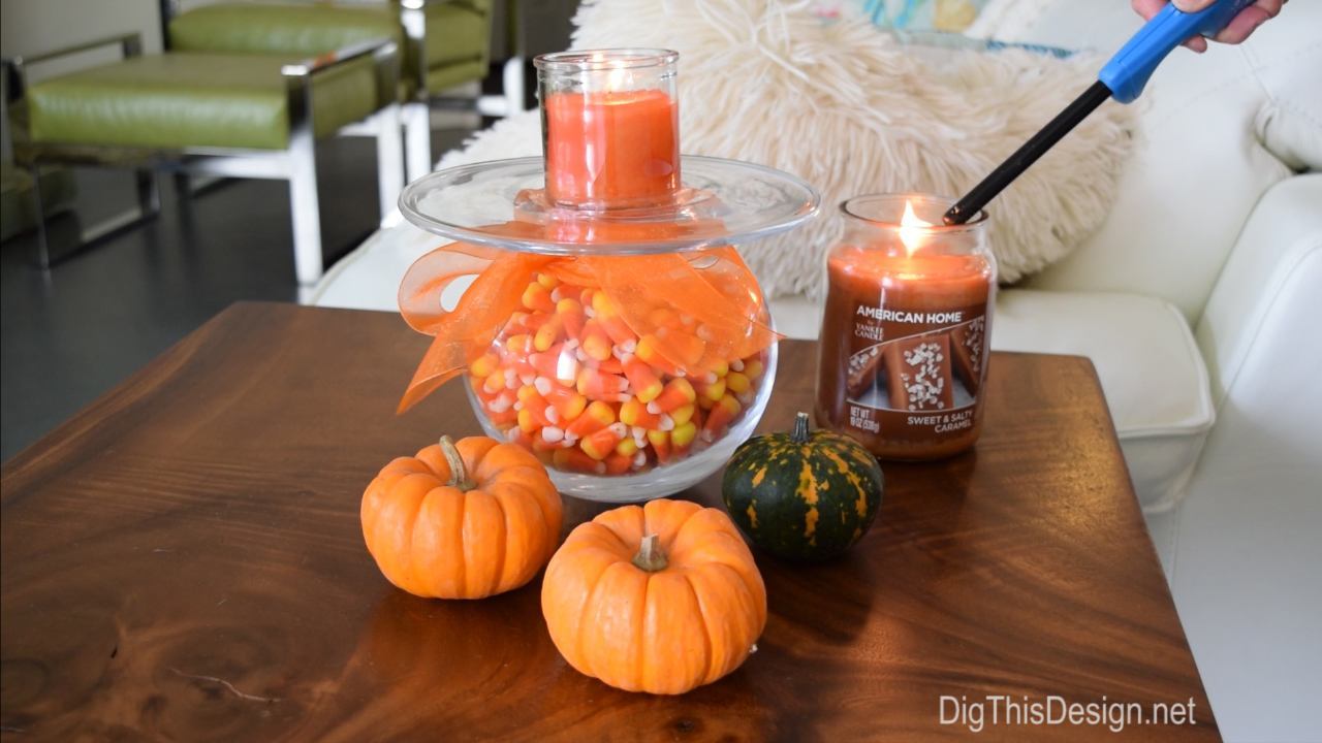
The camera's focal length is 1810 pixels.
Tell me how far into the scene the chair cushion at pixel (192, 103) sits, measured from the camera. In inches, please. 106.7
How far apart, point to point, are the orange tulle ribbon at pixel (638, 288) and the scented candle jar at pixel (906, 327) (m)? 0.184
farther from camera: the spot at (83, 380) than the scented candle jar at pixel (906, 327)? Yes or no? yes
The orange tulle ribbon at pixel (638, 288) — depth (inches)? 37.6
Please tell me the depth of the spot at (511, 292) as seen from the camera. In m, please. 0.981
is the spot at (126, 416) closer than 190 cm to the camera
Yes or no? yes
